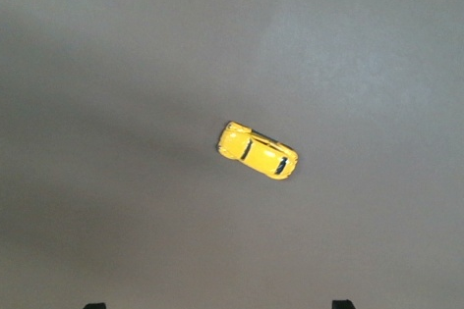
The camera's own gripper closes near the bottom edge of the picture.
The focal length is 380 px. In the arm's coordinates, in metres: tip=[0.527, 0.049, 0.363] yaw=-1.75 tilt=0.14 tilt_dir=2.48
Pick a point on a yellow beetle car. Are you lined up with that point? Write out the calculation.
Yellow beetle car: pixel (266, 156)
Spot straight below the gripper: (251, 153)
Error right in the image ~ 0.020 m
Error up in the image ~ -0.003 m
Image right, in the arm's axes = (cos(yaw), sin(yaw)) = (cos(-1.75), sin(-1.75)) = (-0.178, -0.984)
Image up, in the arm's axes = (-sin(yaw), cos(yaw)) = (0.984, -0.178)
Move = error right * image right + error up * image up = 0.020 * (-0.178, -0.984) + (-0.003) * (0.984, -0.178) = (-0.007, -0.019) m
Goal = tip + move = (0.527, 0.049) + (-0.007, -0.019) = (0.520, 0.030) m
Length of the move = sqrt((-0.007)**2 + (-0.019)**2) = 0.02025 m
Lined up (within 0.02 m)? 0.02025 >= 0.02, so no
